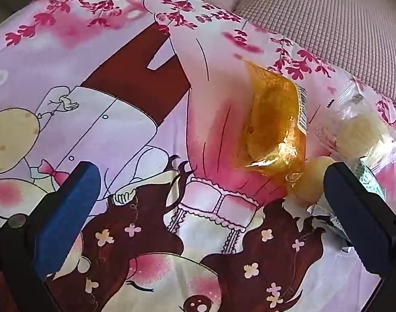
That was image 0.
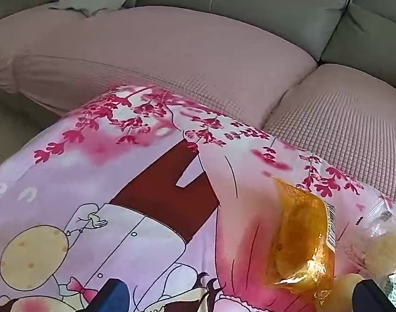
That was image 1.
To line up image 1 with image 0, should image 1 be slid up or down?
Up.
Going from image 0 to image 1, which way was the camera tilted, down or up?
Up.
